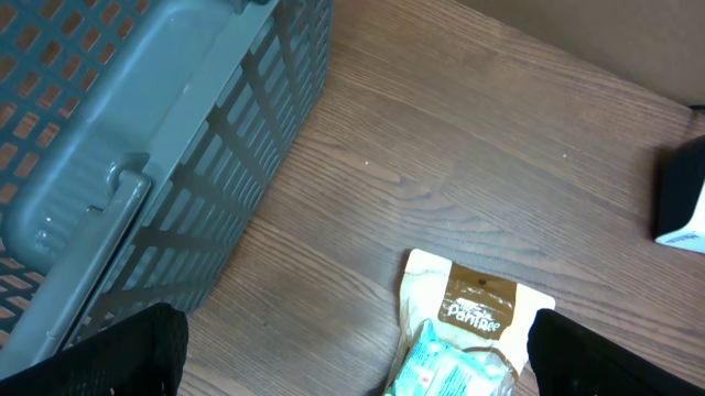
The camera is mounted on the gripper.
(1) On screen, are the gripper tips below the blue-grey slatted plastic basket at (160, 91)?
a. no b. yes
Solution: b. yes
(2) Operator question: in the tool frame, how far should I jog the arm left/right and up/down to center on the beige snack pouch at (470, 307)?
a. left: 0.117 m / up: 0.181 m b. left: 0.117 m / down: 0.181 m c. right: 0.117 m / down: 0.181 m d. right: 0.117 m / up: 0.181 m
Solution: c. right: 0.117 m / down: 0.181 m
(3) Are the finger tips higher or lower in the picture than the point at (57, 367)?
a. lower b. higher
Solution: b. higher
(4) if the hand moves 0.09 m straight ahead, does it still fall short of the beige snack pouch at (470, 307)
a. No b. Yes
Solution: b. Yes
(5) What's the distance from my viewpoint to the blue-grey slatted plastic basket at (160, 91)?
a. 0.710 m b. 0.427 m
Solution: b. 0.427 m
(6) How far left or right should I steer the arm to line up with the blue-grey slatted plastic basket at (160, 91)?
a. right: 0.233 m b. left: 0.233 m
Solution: b. left: 0.233 m
